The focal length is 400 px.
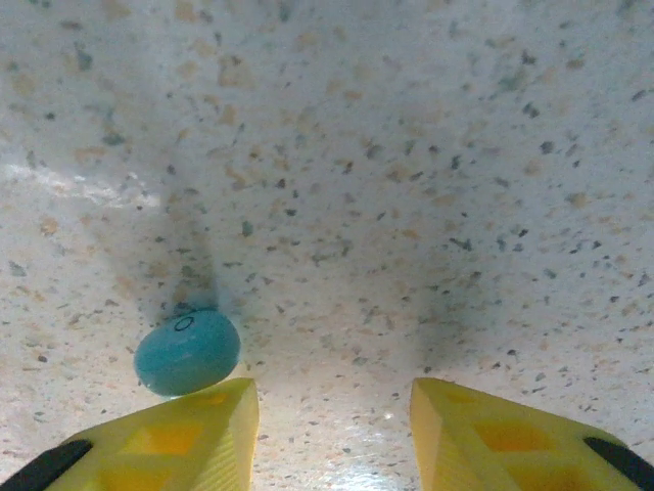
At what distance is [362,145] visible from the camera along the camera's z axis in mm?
67

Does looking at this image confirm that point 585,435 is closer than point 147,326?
Yes

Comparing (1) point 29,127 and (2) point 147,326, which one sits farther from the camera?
(2) point 147,326

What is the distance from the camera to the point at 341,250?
7.8cm

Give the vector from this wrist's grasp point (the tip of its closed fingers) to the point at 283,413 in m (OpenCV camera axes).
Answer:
(-0.013, 0.009, 0.013)

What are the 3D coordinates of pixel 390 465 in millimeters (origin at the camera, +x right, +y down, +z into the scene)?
(19, 67, 123)

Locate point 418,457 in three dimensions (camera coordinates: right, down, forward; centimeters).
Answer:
(2.0, 4.6, 8.9)

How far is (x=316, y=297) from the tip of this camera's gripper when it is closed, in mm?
26

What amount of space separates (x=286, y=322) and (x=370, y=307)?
19mm

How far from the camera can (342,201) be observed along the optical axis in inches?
2.84

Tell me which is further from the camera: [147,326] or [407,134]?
[147,326]

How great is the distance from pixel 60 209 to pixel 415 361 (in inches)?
3.20

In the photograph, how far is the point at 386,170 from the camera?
6.9cm

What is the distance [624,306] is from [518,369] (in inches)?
1.11

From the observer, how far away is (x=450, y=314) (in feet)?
0.292

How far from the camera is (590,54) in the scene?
60 millimetres

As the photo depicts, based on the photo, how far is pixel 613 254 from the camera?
8.2cm

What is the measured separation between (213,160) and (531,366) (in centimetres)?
9.0

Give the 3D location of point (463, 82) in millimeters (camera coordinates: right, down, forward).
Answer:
(21, -26, 62)

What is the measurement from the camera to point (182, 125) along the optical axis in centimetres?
6.3

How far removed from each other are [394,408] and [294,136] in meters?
0.077

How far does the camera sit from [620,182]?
0.237ft

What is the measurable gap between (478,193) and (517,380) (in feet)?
0.189

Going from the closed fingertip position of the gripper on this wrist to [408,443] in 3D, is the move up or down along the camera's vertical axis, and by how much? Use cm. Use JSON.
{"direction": "down", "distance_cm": 2.3}

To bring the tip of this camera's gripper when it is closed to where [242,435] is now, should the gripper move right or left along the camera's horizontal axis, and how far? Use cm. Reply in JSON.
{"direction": "left", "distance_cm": 1.9}
